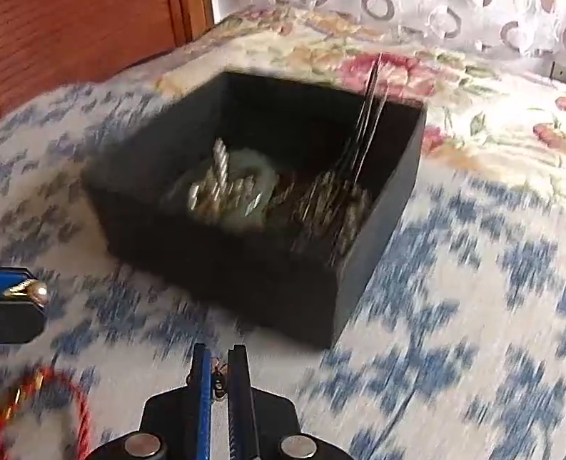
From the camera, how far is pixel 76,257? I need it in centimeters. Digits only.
22.6
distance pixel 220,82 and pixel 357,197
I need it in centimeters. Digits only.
10.9
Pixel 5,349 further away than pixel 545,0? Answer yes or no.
No
